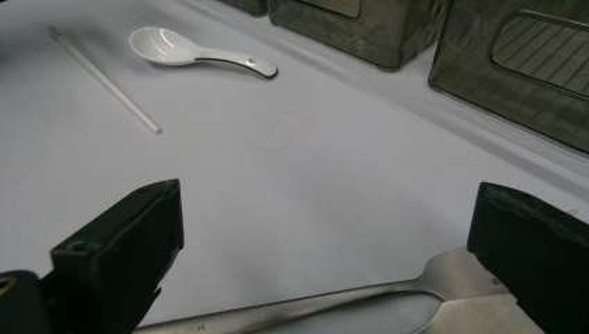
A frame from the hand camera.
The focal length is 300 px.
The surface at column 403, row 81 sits 21.8 centimeters from the camera.
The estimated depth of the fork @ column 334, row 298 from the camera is 12.7 centimeters.
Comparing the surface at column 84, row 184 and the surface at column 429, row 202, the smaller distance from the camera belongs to the surface at column 429, row 202.
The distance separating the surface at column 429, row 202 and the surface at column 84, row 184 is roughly 20.1 centimeters.
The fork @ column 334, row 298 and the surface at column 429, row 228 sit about 5.7 centimeters from each other.
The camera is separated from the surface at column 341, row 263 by 13.7 centimeters.
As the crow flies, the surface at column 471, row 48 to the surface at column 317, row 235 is 14.4 centimeters.
